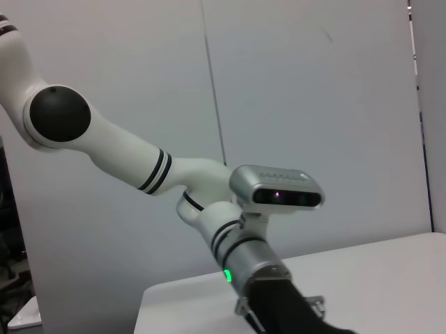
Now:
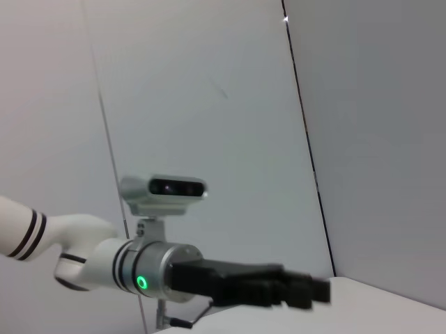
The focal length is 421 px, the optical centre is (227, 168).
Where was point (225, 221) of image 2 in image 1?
[320, 169]
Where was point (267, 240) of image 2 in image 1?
[363, 191]
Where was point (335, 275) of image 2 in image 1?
[433, 230]
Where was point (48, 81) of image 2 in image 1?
[159, 26]
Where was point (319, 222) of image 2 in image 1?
[421, 176]
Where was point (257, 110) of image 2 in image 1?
[364, 55]
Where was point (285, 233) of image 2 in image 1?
[382, 185]
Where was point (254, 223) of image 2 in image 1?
[350, 173]
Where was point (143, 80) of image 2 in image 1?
[247, 24]
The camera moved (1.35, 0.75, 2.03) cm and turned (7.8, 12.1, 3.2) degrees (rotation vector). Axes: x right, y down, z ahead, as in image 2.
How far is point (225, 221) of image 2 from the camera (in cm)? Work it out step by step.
In image 1: (320, 169)
Lens distortion: small
With the camera's turn undone = (320, 169) rotated by (-7.8, -12.1, -3.2) degrees = (231, 223)
Disparity in x = 231 - 225 = 6 px, too small to triangulate
Estimated depth ≈ 85.9 cm
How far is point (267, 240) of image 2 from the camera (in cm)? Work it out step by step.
In image 1: (363, 191)
Lens distortion: small
With the camera's turn undone = (363, 191) rotated by (-7.8, -12.1, -3.2) degrees = (274, 242)
Disparity in x = 274 - 267 = 7 px, too small to triangulate
Estimated depth ≈ 88.9 cm
